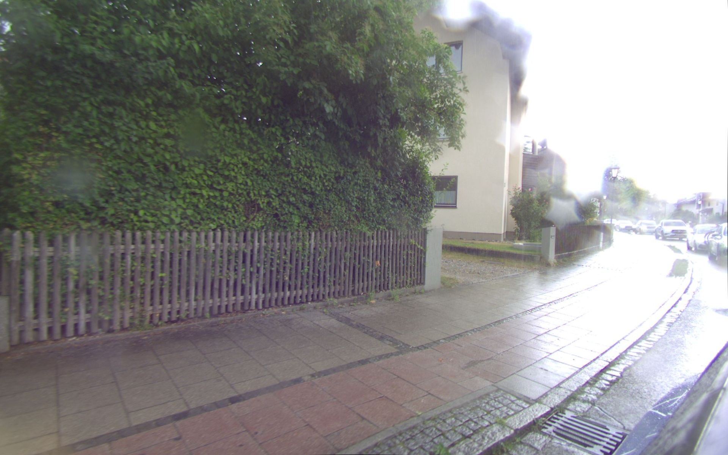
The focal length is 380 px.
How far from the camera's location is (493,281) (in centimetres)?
822

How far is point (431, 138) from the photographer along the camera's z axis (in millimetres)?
6766

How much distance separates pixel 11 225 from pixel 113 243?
81cm

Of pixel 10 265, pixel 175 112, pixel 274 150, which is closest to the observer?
pixel 10 265

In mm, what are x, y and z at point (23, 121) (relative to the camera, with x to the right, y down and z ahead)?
(-3094, -898, 3472)

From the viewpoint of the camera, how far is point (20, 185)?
3.39m

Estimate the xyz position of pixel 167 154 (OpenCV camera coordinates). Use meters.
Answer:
(-2.11, -0.73, 4.14)

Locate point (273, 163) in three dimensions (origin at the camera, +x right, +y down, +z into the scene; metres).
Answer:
(-1.27, -0.85, 5.58)

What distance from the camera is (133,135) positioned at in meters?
3.86

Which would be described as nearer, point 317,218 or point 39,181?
point 39,181

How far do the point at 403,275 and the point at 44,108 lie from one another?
520 centimetres

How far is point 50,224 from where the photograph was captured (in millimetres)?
3516

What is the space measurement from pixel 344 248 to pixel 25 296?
368 cm

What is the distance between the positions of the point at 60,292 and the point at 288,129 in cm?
299

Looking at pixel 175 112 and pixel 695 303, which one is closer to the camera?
pixel 175 112

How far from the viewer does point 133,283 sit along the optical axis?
394 cm

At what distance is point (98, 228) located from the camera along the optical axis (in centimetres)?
369

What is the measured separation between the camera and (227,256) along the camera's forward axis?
179 inches

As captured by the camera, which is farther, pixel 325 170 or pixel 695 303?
pixel 695 303

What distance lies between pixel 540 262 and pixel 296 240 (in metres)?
8.78

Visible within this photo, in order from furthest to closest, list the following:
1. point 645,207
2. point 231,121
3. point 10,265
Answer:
point 645,207
point 231,121
point 10,265

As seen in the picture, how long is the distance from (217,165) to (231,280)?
1.45 m

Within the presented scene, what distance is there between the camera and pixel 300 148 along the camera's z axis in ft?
16.8
